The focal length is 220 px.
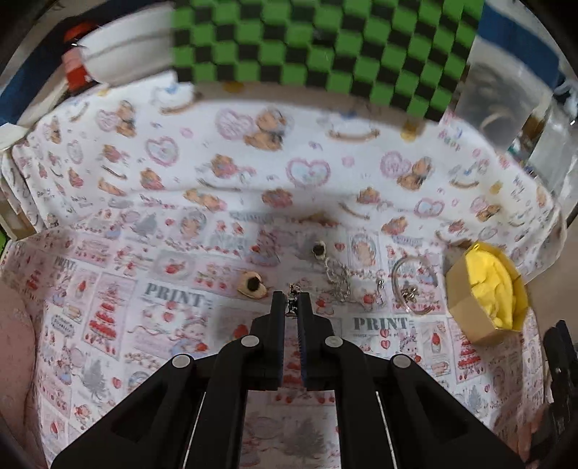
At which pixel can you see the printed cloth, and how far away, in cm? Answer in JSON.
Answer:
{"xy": [173, 325], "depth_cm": 14.4}

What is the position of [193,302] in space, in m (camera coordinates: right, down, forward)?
(-0.074, 0.048, 0.158)

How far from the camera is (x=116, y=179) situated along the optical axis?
7.45 inches

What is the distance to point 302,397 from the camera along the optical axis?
0.128 meters

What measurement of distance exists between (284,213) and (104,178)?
0.722 feet

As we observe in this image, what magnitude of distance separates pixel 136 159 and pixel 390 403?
0.251 metres

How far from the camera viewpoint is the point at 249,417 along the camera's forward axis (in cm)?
11.4

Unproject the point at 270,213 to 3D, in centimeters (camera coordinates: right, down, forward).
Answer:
(-1.7, -2.8, 22.3)

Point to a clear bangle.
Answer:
(412, 289)

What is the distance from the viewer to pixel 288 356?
14.6 cm

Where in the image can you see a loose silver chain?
(338, 280)

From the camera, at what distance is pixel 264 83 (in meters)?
0.120

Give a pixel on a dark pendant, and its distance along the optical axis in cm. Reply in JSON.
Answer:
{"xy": [319, 250], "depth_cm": 20.8}

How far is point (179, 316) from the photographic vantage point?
0.149 metres

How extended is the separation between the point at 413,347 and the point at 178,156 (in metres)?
0.266

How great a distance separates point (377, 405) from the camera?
4.2cm

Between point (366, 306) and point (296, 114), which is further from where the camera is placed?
point (366, 306)

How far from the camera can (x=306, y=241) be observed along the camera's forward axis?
21.3 centimetres

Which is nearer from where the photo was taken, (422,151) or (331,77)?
(331,77)

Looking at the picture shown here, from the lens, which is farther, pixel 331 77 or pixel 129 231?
pixel 129 231

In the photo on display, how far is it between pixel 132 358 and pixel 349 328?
176 millimetres
